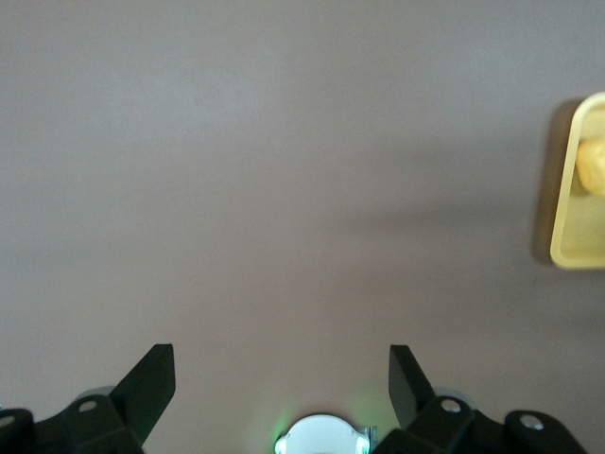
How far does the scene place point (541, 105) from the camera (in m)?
0.537

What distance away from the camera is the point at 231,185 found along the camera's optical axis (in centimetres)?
59.4

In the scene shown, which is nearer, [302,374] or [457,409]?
[457,409]

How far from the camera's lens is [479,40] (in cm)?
51.6

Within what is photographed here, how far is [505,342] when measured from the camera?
25.60 inches

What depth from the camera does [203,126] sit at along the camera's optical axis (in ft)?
1.868

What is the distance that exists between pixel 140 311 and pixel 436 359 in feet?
1.806

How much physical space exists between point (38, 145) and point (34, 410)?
551 mm

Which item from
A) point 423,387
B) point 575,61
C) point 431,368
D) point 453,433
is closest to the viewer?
point 453,433

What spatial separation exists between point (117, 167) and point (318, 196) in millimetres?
331

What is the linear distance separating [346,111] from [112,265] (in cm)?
48.1

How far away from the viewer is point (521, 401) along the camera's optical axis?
68.3 cm

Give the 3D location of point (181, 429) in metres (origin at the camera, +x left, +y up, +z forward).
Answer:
(0.254, -0.408, 0.747)

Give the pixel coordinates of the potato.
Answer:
[594,164]

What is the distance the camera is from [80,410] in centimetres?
10.2

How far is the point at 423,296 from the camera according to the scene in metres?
0.633

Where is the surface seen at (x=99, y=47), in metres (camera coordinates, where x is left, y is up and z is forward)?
(0.308, 0.274, 0.544)

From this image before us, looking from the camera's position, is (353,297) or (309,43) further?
(353,297)
